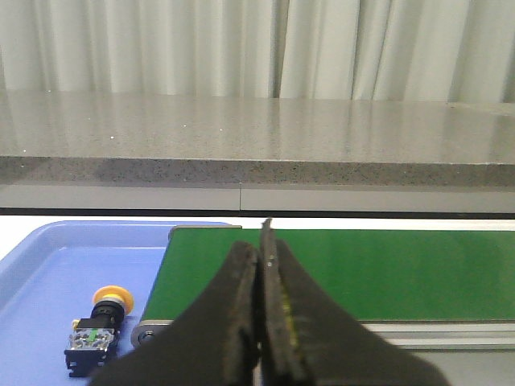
Input: 0.4 meters forward along the gripper axis — would that still leave it short of the blue tray at (48, 274)? Format: JSON
Output: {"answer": false}
Input: I want to touch the button at (99, 328). How should I move, in my own frame in metres? Format: JSON Count left and up and forward as positive.
Output: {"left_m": 0.131, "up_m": -0.167, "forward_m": 0.177}
Input: How far is it from the fingertips to the green conveyor belt at (362, 269) in metres? Format: JSON
Output: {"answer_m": 0.276}
Input: Where does the blue tray at (48, 274) sit, left or right, with respect to the gripper? Format: JSON
Output: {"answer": "left"}
